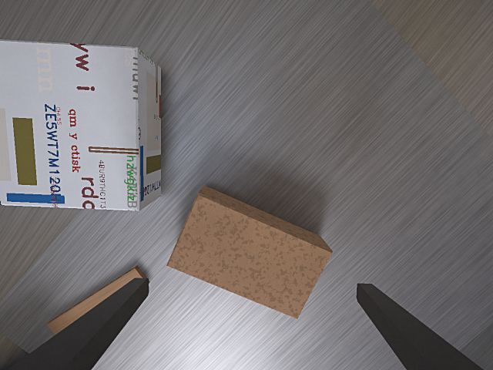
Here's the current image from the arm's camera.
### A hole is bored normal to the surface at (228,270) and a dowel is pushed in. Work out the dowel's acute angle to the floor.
90 deg.

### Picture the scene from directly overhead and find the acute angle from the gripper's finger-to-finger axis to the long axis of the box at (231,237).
24 deg.

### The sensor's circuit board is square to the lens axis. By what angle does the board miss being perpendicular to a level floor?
81 deg.

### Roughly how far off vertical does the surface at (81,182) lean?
90 deg.

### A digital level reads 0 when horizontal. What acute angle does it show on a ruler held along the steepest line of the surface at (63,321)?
0 deg.

